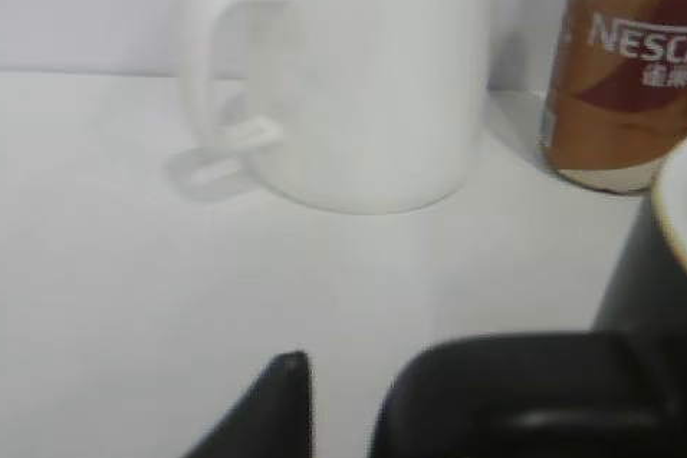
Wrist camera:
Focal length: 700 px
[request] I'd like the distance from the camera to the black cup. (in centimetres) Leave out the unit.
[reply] 8.0
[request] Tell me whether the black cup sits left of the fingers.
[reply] Nope
